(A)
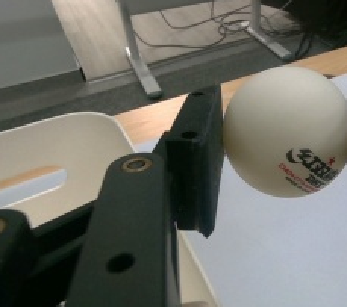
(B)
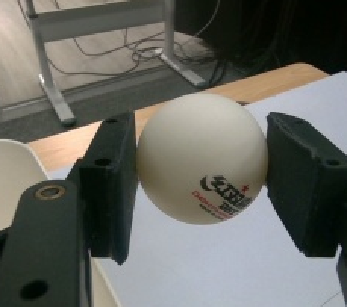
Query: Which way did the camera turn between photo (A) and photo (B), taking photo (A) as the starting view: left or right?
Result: right
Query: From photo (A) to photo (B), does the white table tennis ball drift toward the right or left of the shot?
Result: left
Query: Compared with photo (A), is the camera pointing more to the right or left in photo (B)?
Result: right
